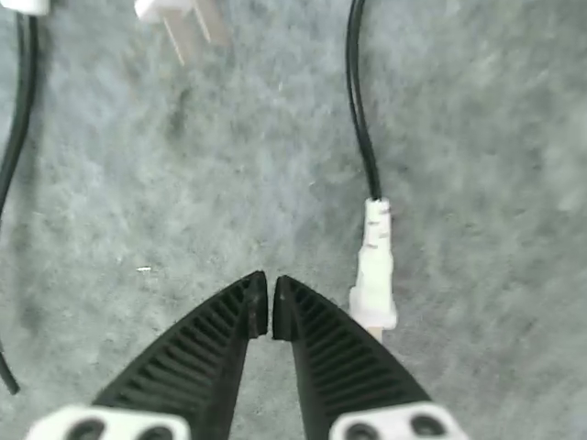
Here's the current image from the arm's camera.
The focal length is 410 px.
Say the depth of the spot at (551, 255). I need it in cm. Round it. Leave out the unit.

15

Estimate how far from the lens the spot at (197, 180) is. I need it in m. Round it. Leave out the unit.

0.13

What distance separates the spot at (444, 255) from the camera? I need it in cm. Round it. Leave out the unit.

15

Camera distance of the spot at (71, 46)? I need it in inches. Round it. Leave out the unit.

5

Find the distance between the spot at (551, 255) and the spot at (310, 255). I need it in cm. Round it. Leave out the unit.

9

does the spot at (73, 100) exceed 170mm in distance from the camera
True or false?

False

